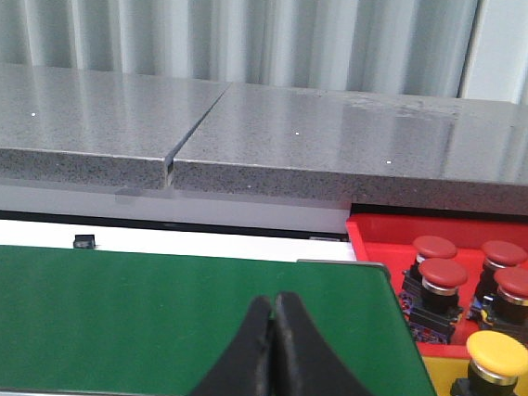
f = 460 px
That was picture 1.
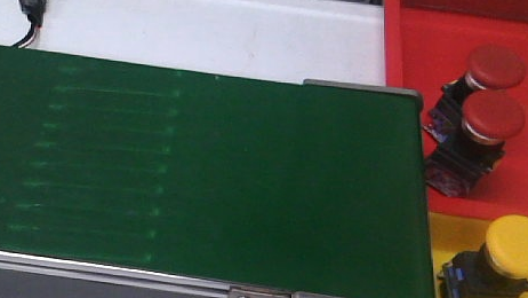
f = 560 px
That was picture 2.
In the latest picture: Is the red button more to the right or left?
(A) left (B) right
B
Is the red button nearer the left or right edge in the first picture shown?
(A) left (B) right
B
